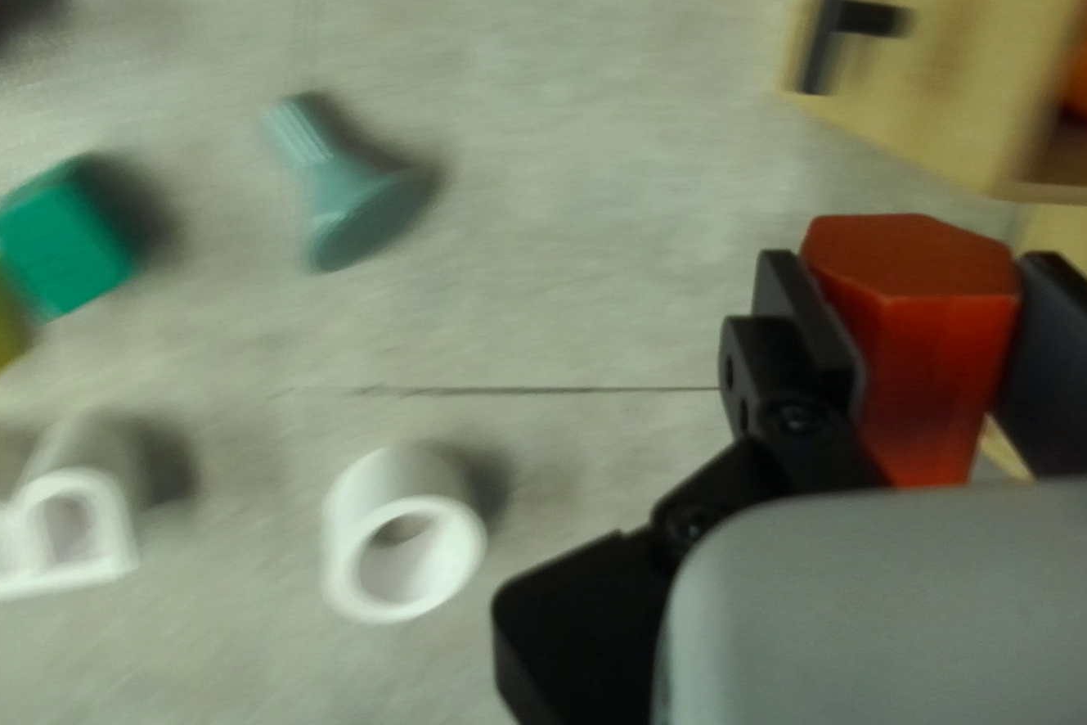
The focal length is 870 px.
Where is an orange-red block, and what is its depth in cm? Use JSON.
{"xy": [919, 281], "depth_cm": 14.7}
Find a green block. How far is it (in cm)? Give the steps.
Pixel: (52, 235)
Opposite edges: (25, 184), (88, 301)
Size in pixels = √((88 − 25)² + (301 − 184)²) = 133 px
Actual size ≈ 4.3 cm
Depth = focal length × actual size ÷ size in pixels = 870 × 4.3 ÷ 133 = 28.1 cm
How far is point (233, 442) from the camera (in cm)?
37.5
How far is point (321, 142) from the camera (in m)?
0.313
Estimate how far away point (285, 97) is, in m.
0.324
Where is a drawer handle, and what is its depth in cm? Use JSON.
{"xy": [848, 17], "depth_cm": 28.4}
